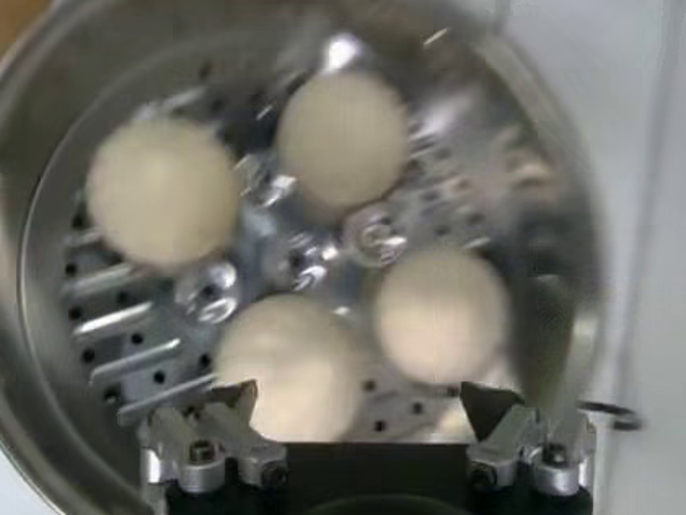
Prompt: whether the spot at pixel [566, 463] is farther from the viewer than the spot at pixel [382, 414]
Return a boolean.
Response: False

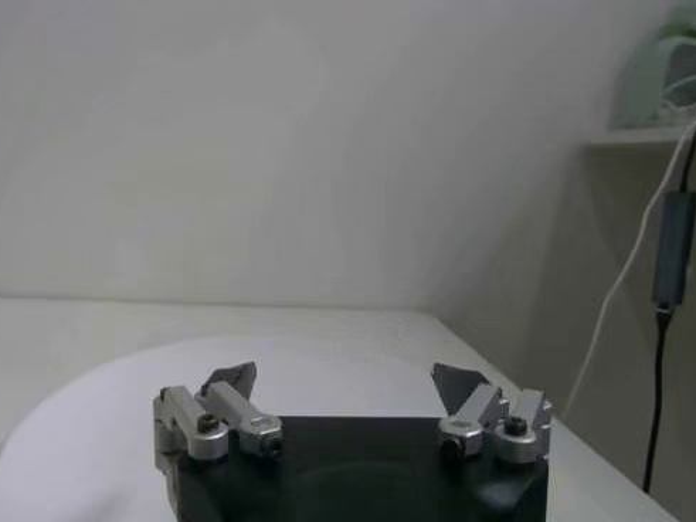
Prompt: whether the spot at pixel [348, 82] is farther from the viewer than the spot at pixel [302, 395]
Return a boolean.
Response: True

